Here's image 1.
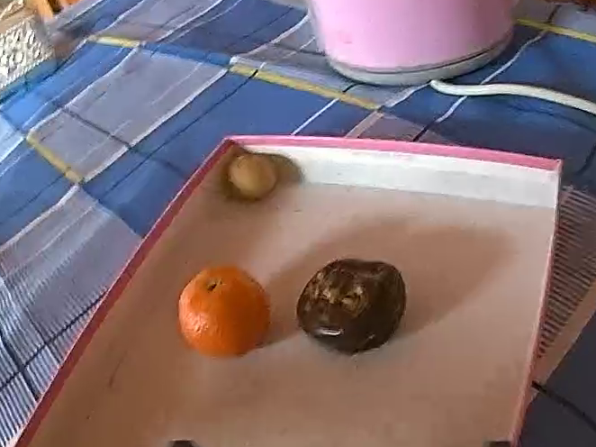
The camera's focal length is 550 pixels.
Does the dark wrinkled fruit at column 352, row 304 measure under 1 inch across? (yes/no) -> No
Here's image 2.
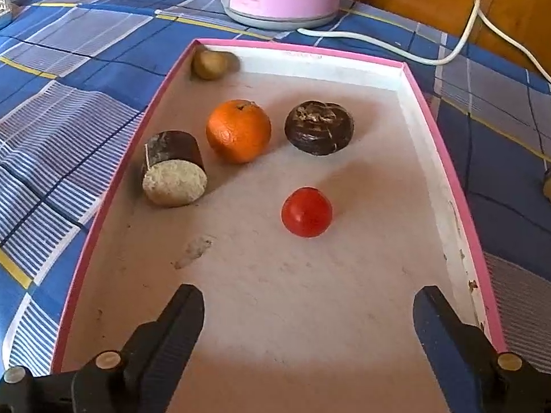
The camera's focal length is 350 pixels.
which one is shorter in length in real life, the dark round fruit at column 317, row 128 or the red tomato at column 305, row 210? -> The red tomato
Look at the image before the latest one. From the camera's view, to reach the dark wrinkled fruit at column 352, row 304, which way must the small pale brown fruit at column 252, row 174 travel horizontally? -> Right
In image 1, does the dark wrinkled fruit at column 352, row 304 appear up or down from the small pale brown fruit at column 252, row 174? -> Down
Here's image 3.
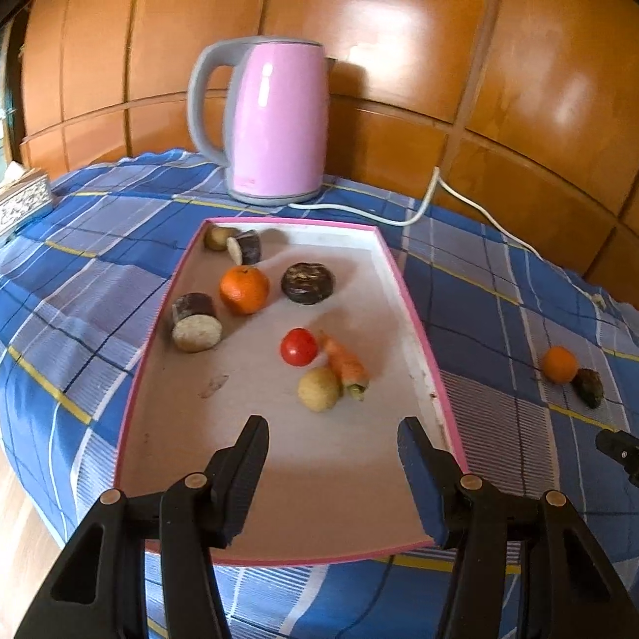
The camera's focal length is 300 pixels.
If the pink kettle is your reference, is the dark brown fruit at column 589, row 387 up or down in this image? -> Down
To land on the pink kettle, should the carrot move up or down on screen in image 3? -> Up
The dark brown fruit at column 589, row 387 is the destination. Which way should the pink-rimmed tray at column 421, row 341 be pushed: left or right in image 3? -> Right
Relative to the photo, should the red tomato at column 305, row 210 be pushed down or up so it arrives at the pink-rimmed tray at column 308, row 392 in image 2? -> Down
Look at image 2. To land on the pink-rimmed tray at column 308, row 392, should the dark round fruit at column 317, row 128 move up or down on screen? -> Down
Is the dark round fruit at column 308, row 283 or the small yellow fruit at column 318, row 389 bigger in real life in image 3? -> The dark round fruit
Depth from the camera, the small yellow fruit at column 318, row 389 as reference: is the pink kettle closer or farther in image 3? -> Farther
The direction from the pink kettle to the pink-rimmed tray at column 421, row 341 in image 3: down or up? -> Down
